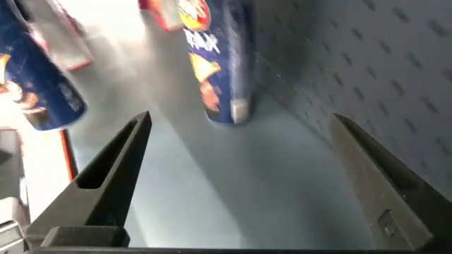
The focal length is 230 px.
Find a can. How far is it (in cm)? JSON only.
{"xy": [217, 20], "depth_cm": 21.2}
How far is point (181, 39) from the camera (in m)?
0.489
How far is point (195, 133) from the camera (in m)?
0.347
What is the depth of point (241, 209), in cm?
27.1
